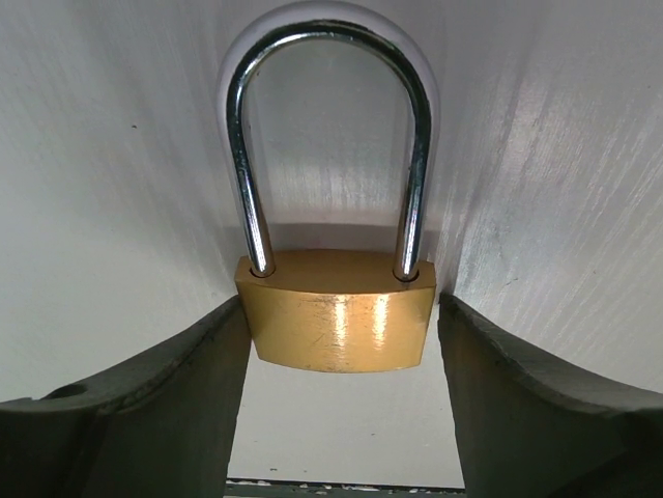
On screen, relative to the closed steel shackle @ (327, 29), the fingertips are lower.
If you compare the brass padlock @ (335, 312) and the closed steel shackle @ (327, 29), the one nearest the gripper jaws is the brass padlock.
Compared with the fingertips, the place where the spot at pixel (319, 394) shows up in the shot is lower.
